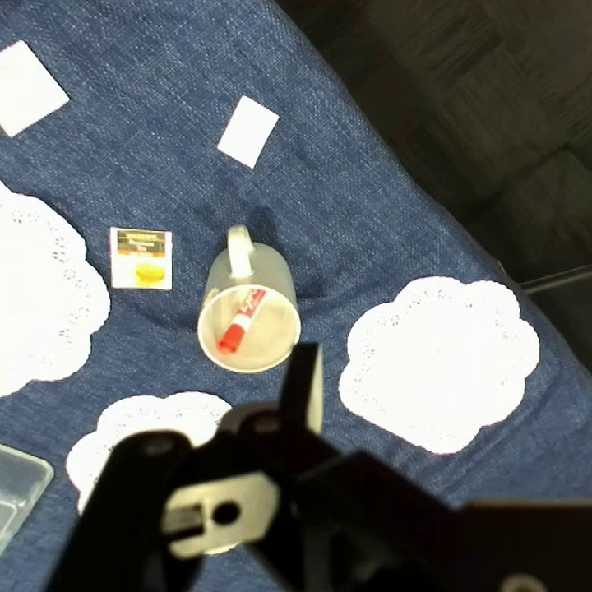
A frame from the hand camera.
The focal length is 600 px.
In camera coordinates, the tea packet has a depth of 61.3 centimeters.
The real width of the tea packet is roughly 5.9 centimeters.
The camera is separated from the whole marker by 53.6 centimeters.
